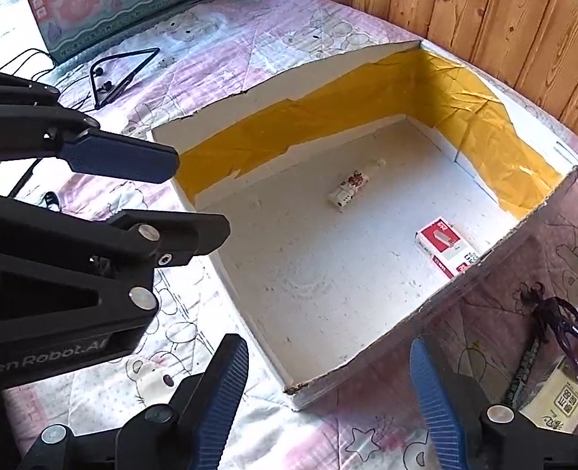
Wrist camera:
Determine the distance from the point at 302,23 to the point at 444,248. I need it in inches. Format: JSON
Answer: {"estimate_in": 19.3}
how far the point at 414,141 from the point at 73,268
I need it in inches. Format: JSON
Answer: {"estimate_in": 16.2}
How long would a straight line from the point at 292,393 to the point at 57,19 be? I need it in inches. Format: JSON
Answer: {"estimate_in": 31.8}
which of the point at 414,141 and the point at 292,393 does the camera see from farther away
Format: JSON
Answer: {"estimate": "point at 414,141"}
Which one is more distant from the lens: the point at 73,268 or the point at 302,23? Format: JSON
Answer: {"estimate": "point at 302,23"}
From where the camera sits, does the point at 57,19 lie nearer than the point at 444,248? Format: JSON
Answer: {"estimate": false}
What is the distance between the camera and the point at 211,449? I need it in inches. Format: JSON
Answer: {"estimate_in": 3.1}
